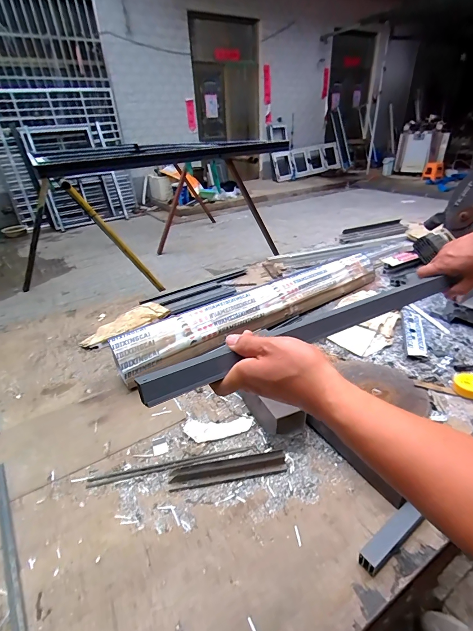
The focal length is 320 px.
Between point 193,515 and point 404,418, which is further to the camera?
point 193,515

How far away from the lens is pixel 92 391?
84.4cm

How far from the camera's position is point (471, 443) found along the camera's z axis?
25.1cm

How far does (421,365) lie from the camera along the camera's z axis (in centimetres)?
87.8

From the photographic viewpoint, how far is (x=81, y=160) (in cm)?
214.3

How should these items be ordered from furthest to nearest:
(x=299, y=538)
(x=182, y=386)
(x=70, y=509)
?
(x=70, y=509)
(x=299, y=538)
(x=182, y=386)

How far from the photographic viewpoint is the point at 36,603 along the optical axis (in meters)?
0.46

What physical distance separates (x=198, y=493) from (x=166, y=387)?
14.80 inches

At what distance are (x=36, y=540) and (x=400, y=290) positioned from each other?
0.75 meters

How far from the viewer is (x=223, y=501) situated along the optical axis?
0.59m

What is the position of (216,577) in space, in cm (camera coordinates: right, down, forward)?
(-3.0, 39.9, 48.2)

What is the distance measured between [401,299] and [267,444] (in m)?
0.40

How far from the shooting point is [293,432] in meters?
0.71

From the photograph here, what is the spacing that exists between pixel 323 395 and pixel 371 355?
2.383 feet

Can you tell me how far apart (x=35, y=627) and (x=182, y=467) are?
29.8 cm

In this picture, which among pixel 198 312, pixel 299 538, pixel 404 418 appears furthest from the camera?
pixel 198 312

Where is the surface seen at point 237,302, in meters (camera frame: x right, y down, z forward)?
(0.003, -0.040, 0.997)

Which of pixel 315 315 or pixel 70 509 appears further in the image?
pixel 315 315

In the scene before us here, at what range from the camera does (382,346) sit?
98.2cm

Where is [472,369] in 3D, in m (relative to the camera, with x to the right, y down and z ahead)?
(0.624, 0.144, 0.836)

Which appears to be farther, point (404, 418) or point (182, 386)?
point (182, 386)

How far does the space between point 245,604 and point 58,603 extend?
0.27 m

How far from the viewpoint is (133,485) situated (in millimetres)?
623
